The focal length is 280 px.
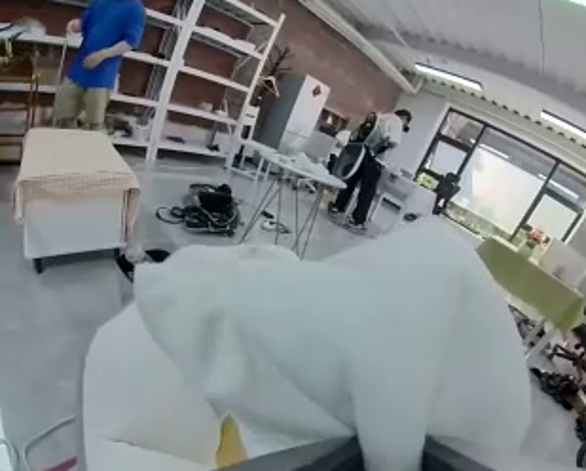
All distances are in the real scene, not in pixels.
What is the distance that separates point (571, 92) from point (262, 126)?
13.974 feet

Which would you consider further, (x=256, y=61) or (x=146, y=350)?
(x=256, y=61)

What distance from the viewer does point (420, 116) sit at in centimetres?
525.6

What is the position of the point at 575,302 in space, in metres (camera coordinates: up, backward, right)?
(-0.350, -1.204, 1.760)

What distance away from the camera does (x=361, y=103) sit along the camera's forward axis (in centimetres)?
558.1

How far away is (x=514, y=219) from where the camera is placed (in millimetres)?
3925

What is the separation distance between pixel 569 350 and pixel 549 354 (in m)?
0.365

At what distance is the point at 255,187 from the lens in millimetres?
3516

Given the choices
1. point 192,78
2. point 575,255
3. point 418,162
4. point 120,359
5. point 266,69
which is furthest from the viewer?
point 418,162

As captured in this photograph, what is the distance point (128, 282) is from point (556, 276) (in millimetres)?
2413

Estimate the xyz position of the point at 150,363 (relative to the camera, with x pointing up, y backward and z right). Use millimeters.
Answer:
(-212, -484, -265)

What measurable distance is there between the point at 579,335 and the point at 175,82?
203.13 inches

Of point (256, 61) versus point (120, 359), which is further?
point (256, 61)

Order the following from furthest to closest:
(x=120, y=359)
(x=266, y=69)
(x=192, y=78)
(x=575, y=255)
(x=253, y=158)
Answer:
1. (x=253, y=158)
2. (x=266, y=69)
3. (x=192, y=78)
4. (x=575, y=255)
5. (x=120, y=359)

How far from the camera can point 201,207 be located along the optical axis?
87.25 inches

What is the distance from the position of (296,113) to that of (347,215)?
5.901ft

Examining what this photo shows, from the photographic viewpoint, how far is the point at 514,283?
1492 mm

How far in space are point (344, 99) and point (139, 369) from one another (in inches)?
224.44

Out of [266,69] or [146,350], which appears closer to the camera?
[146,350]

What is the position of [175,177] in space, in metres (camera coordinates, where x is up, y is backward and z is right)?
(0.577, -2.934, -1.152)

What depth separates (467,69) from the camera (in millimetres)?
3812

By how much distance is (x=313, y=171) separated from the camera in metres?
1.475

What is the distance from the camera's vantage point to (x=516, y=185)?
3912 millimetres
